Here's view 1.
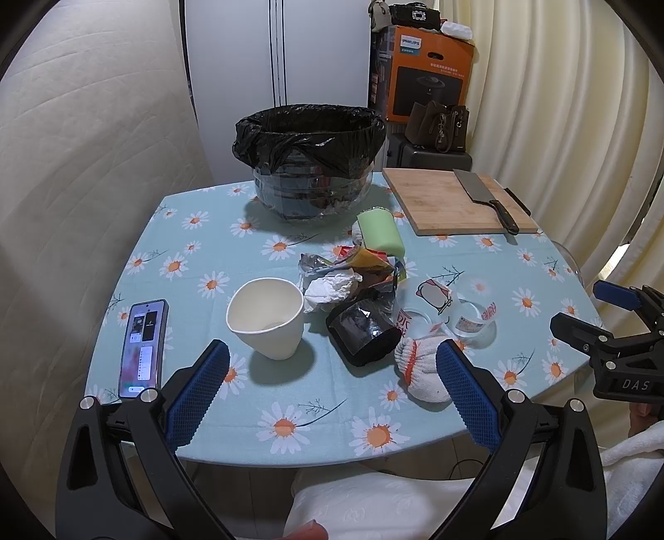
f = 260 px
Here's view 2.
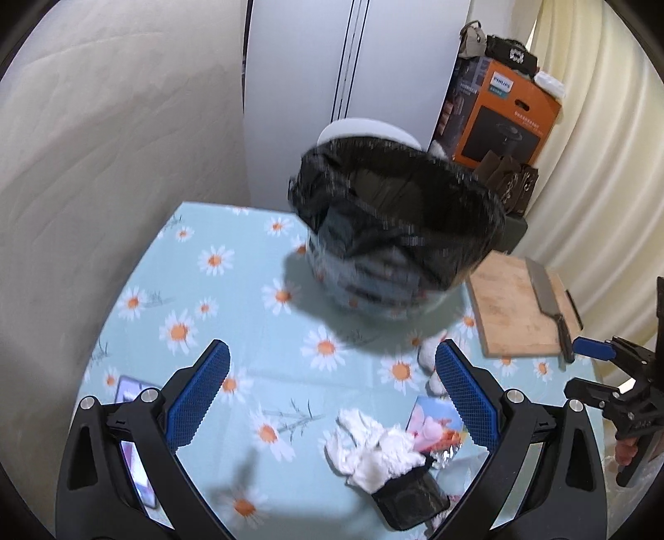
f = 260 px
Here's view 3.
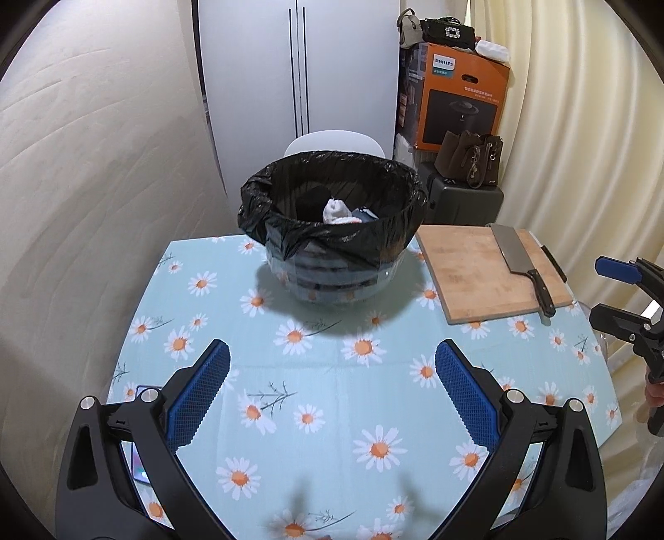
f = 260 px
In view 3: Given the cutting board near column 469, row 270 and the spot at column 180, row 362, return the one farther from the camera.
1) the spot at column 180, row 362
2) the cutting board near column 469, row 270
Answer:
2
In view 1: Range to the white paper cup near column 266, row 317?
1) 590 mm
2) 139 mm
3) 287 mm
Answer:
3
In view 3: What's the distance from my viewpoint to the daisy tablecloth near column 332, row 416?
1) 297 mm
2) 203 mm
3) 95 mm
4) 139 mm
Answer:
1
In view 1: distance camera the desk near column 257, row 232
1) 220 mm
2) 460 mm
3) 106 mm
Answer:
2
